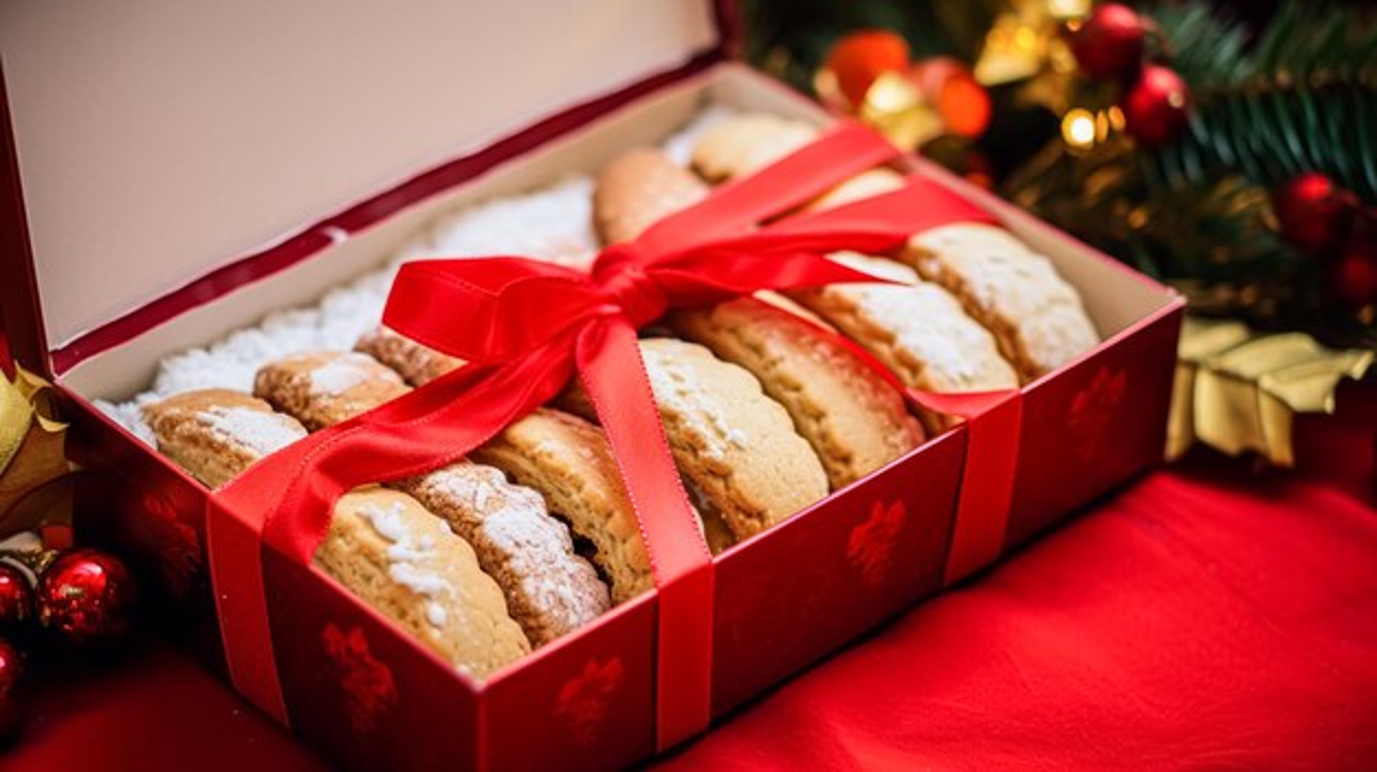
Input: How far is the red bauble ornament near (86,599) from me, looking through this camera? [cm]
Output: 72 centimetres
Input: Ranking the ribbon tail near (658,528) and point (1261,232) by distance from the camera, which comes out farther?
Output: Point (1261,232)
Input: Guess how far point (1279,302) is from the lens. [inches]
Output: 34 inches
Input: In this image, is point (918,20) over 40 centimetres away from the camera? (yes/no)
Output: Yes
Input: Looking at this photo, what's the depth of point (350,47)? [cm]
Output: 80 centimetres
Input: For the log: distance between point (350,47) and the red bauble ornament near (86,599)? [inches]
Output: 7 inches
